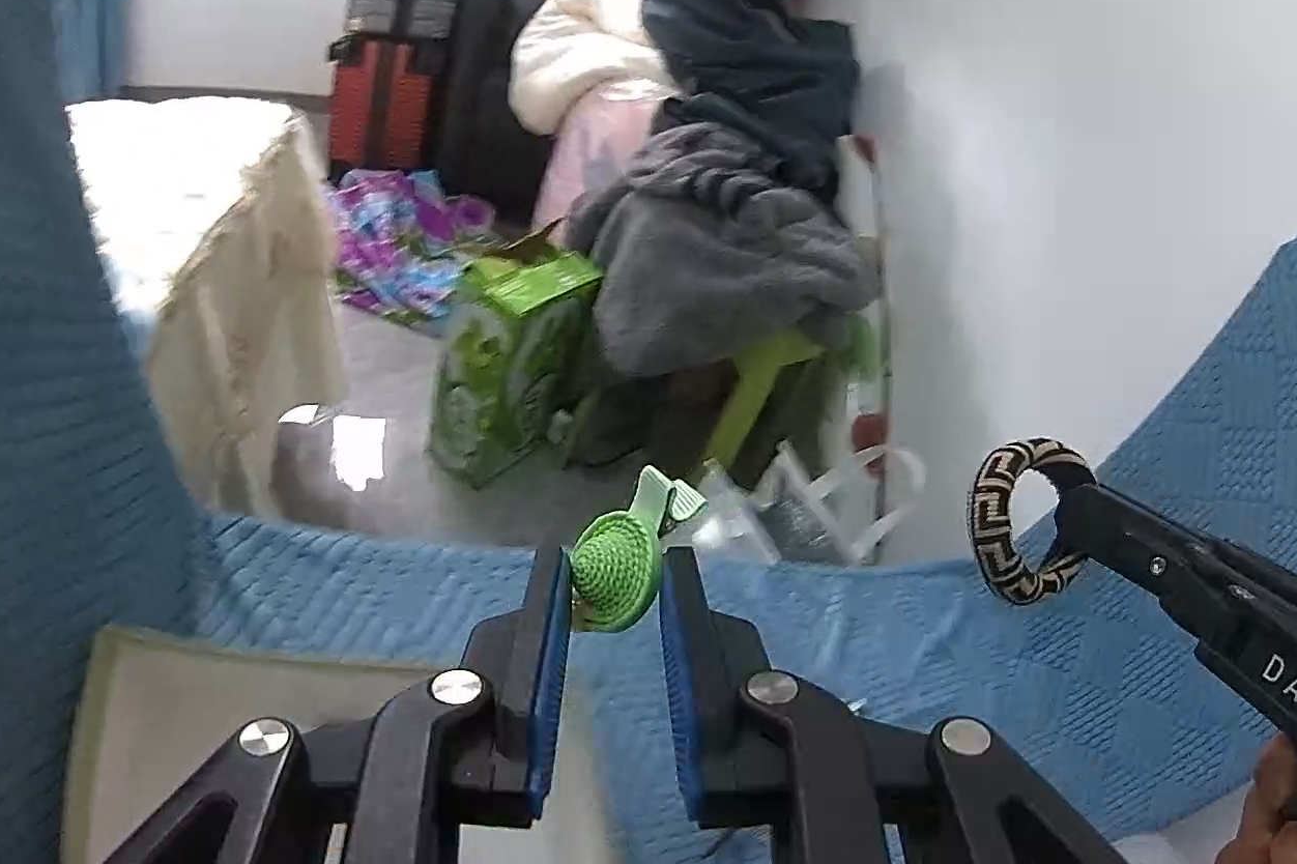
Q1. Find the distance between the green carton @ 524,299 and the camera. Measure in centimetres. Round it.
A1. 79

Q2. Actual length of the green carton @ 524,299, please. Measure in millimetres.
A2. 378

